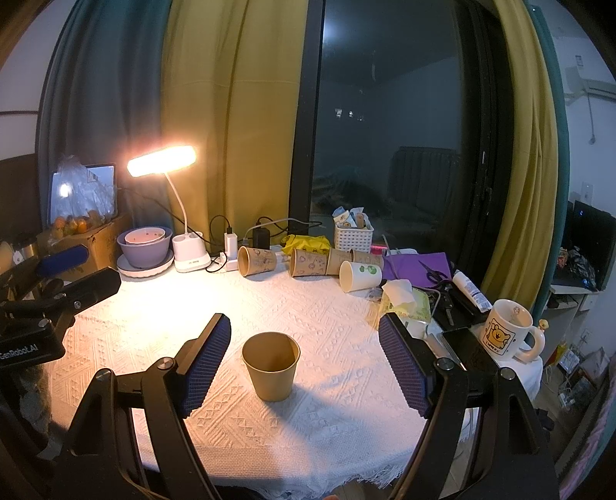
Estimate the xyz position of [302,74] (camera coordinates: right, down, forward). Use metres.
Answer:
(-0.007, -0.520, 0.553)

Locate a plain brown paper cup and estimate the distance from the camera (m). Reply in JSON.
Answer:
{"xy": [272, 365], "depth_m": 0.294}

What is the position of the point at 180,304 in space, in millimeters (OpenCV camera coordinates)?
(-261, 110, 441)

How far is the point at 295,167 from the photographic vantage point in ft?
2.165

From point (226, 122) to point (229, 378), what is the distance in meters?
0.572

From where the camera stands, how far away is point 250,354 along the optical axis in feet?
0.889

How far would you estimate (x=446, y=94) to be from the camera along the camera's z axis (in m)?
0.749

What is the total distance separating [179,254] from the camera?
1.915 ft

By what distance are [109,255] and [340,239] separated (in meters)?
0.630

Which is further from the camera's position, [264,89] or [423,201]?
[423,201]

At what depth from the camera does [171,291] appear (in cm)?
47.5

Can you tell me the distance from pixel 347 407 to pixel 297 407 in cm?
6.6

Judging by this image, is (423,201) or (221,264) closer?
(221,264)

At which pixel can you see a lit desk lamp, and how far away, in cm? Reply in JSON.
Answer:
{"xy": [162, 160], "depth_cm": 39.9}

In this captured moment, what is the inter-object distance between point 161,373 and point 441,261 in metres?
0.675

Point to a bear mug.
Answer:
(506,334)

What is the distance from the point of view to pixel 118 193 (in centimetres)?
53.6

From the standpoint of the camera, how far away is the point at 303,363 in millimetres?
337

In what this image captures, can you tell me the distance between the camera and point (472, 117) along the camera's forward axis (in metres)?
0.783
